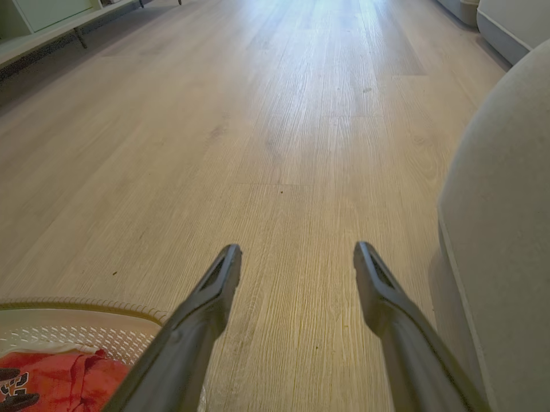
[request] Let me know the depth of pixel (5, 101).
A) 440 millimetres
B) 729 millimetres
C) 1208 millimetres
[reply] C
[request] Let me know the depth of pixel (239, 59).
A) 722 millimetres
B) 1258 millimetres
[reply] B
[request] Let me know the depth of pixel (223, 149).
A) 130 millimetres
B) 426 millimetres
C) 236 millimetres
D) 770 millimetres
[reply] D
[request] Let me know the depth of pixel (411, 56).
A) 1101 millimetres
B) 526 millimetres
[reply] A
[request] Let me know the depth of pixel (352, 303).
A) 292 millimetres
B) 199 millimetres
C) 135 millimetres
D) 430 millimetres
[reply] D
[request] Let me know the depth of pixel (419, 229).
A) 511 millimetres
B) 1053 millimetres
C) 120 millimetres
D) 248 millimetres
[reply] A
